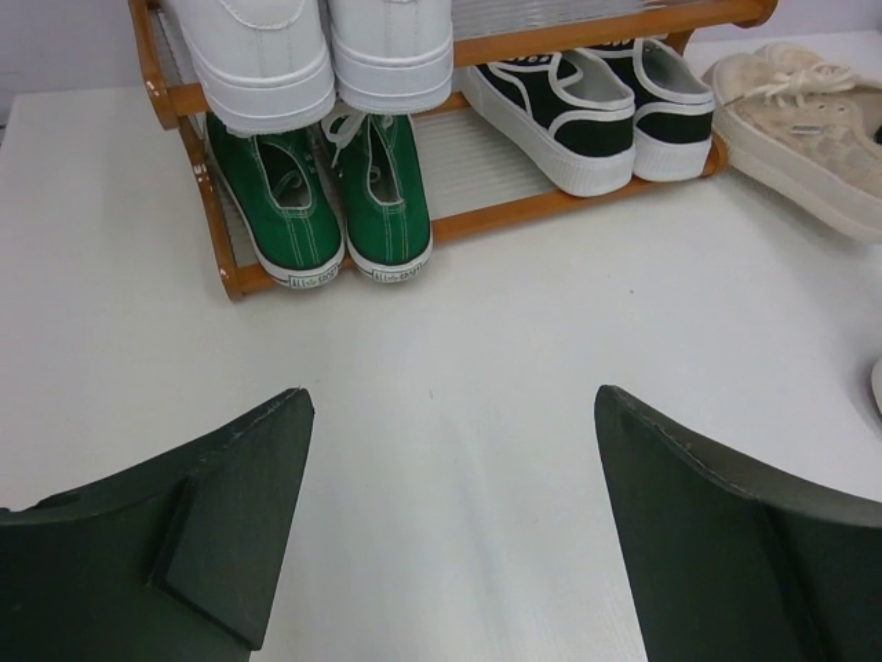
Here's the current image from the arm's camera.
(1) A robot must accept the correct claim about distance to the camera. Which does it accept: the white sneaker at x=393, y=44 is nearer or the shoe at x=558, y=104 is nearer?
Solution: The white sneaker is nearer
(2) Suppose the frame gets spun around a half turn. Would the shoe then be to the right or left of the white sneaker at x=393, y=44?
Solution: Left
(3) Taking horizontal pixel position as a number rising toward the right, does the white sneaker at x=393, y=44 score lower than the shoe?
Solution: Yes
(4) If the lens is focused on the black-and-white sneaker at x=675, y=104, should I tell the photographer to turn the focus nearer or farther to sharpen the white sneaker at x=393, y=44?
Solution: Nearer
